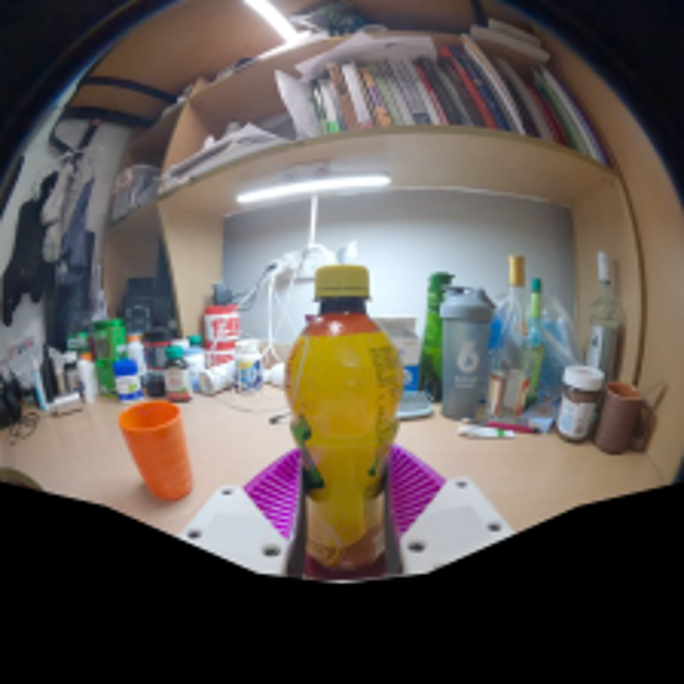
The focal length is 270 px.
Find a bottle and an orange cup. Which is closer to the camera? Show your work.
Bottle: at (343, 374), depth ≈ 9.4 cm
Orange cup: at (154, 432), depth ≈ 18.3 cm
Compare the depths: 9.4 < 18.3
Closer: bottle
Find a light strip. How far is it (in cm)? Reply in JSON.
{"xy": [343, 181], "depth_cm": 42.0}
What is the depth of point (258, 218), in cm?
77.6
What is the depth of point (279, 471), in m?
0.11
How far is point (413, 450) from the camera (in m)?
0.33
